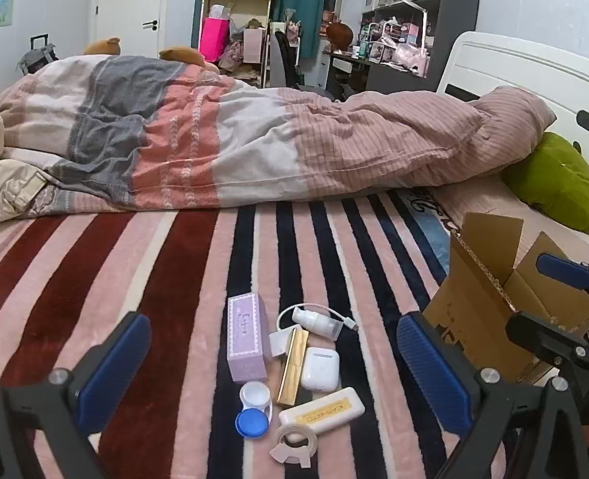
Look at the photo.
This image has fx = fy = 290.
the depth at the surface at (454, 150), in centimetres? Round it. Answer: around 52 centimetres
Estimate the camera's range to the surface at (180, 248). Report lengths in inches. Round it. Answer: around 16 inches
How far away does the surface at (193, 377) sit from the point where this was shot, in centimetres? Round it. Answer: around 26 centimetres
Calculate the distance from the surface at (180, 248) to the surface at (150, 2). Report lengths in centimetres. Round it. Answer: around 306 centimetres
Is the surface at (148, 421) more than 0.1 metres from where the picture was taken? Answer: yes
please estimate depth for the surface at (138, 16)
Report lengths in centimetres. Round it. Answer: around 199 centimetres
